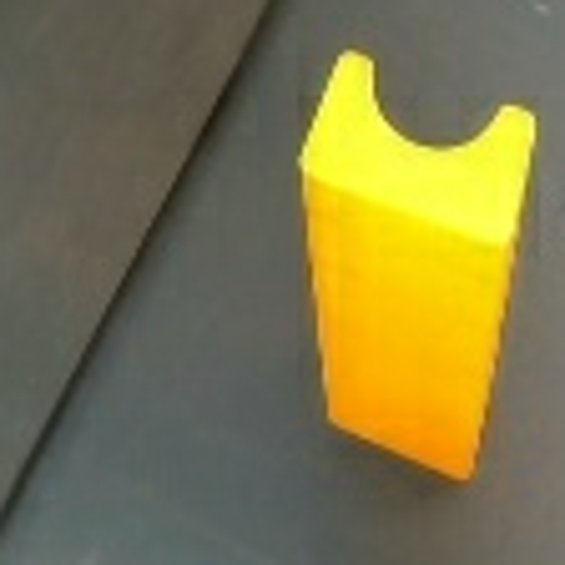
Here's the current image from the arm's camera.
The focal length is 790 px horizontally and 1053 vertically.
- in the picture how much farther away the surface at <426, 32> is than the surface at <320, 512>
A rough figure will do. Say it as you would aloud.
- Seven centimetres
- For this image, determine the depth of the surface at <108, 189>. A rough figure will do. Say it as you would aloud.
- Twenty-eight centimetres
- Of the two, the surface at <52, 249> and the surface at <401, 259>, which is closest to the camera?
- The surface at <401, 259>
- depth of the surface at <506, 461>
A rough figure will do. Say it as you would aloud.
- Twenty-five centimetres
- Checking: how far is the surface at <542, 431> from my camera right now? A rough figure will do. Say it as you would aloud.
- Twenty-five centimetres
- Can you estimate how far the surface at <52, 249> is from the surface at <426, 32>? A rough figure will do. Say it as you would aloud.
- Sixteen centimetres
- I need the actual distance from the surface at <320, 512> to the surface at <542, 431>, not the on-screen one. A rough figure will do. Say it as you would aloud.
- Seven centimetres
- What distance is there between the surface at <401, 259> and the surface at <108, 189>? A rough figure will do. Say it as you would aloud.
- Thirteen centimetres
